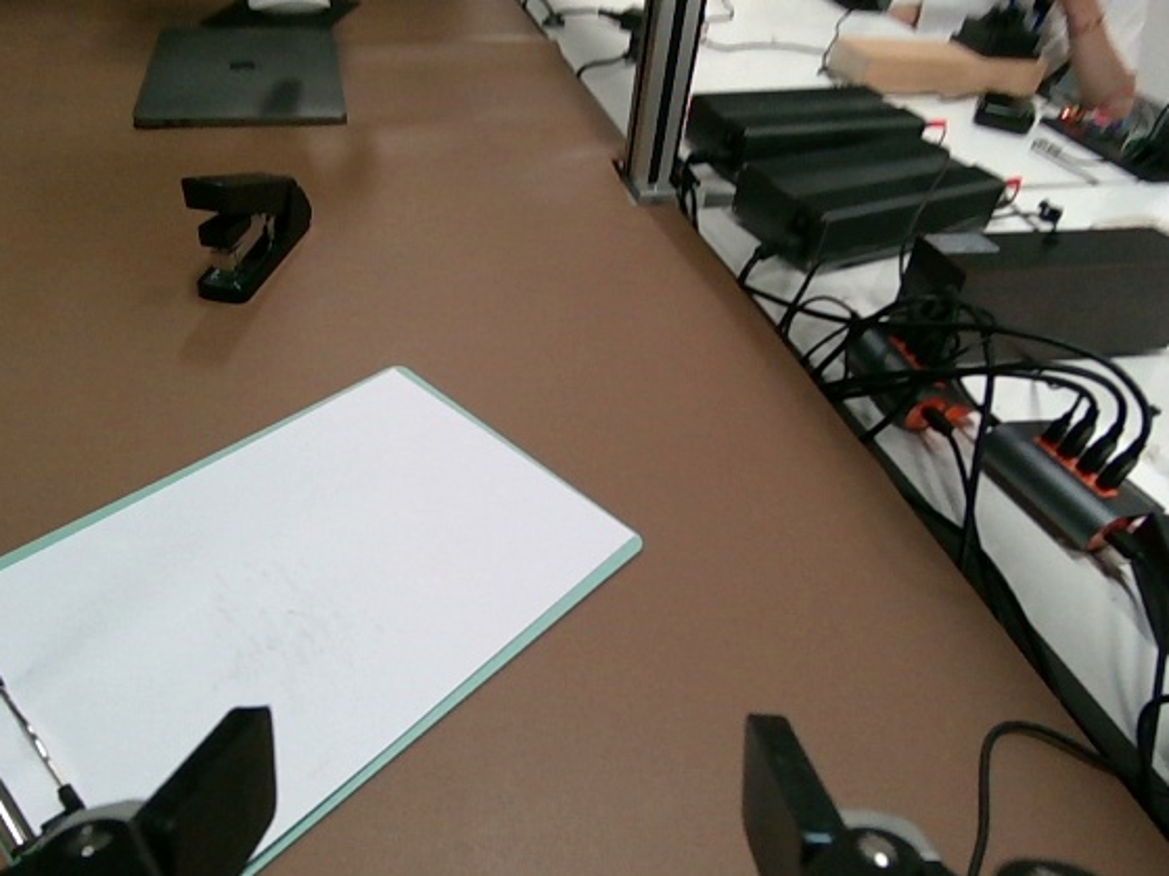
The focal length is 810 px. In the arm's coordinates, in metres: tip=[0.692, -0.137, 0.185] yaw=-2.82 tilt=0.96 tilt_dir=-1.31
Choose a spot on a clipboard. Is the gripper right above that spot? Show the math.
Clipboard: at (358, 561)
Where the gripper would land: below the image
Offset right in the image ≈ -0.083 m
Offset up in the image ≈ 0.197 m
Image right, in the arm's axes = (cos(yaw), sin(yaw)) = (cos(-2.82), sin(-2.82)) = (-0.949, -0.316)
Image up, in the arm's axes = (-sin(yaw), cos(yaw)) = (0.316, -0.949)
Move = offset right × image right + offset up × image up = -0.083 × (-0.949, -0.316) + 0.197 × (0.316, -0.949) = (0.141, -0.161) m
Goal = tip + move = (0.692, -0.137) + (0.141, -0.161) = (0.833, -0.298) m
Distance to move = √(0.141² + (-0.161)²) = 0.214 m
Lined up (within 0.02 m)? 0.214 ≥ 0.02, so no
